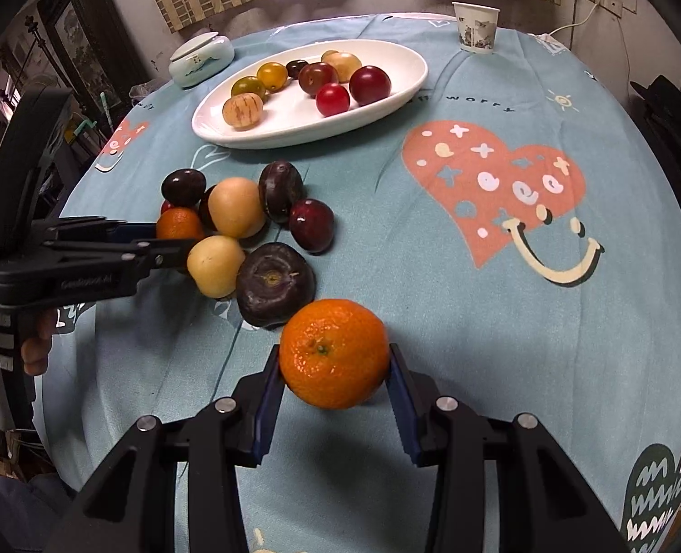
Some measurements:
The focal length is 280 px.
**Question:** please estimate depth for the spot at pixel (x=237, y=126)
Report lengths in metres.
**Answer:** 0.236

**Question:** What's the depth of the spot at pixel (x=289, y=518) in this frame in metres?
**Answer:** 0.106

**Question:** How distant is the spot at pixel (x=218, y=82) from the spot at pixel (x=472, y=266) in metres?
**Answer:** 0.472

